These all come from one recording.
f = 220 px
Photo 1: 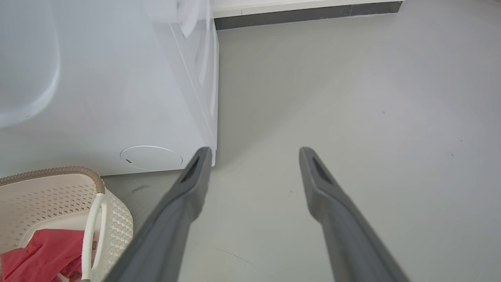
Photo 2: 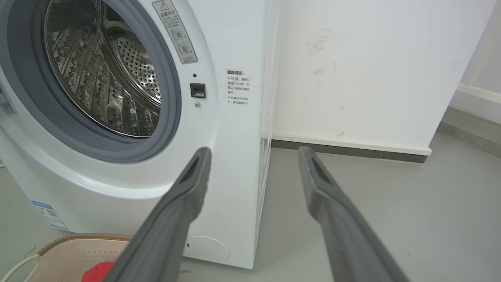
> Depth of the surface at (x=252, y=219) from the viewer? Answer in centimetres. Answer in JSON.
{"answer_cm": 44.8}
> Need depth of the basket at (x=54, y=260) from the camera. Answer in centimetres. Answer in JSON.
{"answer_cm": 47.4}
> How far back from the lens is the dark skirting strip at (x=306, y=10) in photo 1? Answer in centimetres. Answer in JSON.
{"answer_cm": 79.4}
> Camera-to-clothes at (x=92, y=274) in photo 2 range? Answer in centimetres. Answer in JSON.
{"answer_cm": 46.1}
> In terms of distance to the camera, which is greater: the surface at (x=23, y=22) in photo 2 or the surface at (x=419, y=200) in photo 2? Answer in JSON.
{"answer": "surface at (x=419, y=200) in photo 2"}
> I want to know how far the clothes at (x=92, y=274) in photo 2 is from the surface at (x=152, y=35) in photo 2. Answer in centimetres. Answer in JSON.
{"answer_cm": 50.6}
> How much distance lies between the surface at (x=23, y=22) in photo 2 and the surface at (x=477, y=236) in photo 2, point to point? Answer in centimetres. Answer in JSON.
{"answer_cm": 125.1}
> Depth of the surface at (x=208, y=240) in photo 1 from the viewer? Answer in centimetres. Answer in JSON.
{"answer_cm": 43.9}
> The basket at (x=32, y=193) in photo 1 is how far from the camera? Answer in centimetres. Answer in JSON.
{"answer_cm": 40.1}
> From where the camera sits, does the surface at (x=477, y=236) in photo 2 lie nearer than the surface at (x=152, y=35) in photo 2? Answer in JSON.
{"answer": false}
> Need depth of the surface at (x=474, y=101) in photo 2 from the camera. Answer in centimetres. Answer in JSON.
{"answer_cm": 117.5}
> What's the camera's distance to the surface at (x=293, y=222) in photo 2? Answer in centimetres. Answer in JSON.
{"answer_cm": 71.5}
